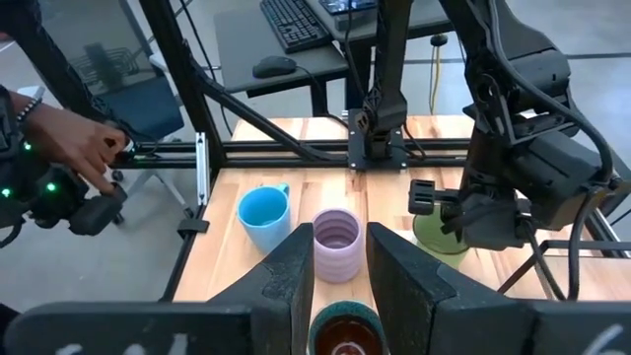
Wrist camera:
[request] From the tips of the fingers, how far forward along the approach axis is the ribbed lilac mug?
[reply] about 0.367 m
